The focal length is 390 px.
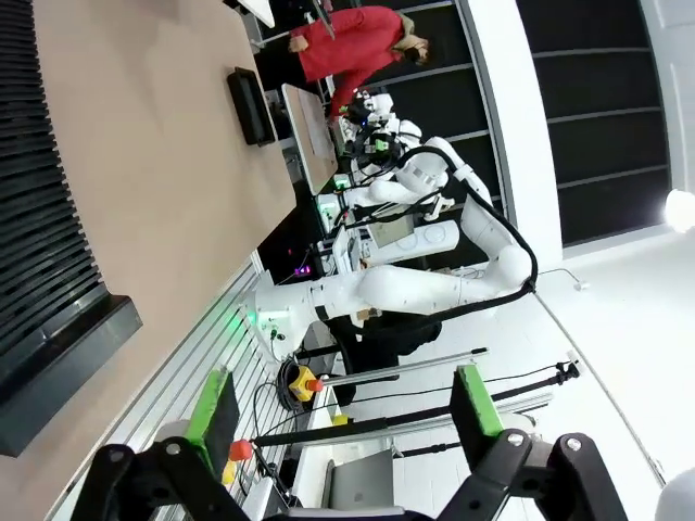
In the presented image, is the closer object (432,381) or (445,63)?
(432,381)

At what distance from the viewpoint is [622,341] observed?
10.236 feet

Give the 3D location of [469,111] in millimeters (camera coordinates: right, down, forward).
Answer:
(1509, -1905, 4407)

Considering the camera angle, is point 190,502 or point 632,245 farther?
point 632,245

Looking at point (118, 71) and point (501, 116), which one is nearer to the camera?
point (118, 71)

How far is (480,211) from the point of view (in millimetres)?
1008

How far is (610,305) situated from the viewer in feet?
12.015

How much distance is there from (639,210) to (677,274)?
4.444 ft

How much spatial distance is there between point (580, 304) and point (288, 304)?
4047mm

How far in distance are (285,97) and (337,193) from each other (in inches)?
24.61

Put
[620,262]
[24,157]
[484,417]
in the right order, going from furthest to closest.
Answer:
[620,262] → [24,157] → [484,417]

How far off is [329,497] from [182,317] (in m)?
0.931

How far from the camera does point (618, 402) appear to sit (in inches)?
100.44

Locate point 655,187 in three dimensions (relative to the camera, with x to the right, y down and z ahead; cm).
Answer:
(452.9, -116.3, 441.2)

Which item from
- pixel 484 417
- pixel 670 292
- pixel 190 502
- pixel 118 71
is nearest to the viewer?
pixel 190 502

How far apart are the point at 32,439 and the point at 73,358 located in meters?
0.071

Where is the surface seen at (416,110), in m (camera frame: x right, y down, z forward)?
(0.848, -1.900, 4.472)

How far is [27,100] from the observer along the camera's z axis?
22.6 cm

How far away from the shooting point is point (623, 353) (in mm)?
2984

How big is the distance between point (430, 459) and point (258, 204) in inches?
107.80

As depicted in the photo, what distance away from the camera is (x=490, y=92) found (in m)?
4.135

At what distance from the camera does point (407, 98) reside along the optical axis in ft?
14.491

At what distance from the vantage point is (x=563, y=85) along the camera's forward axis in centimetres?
407.2
